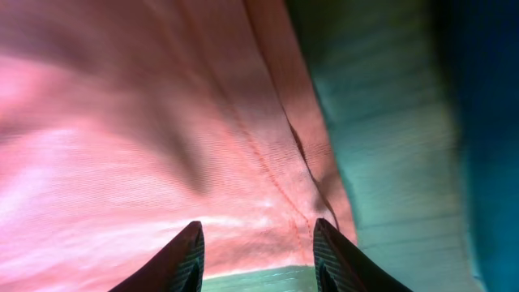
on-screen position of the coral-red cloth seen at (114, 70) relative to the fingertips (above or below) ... Above.
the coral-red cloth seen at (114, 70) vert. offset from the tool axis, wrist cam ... Up 61 mm.
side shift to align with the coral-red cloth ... Left 35 mm.
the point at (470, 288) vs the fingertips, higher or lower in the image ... Lower.
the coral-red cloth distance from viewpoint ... 65 mm.
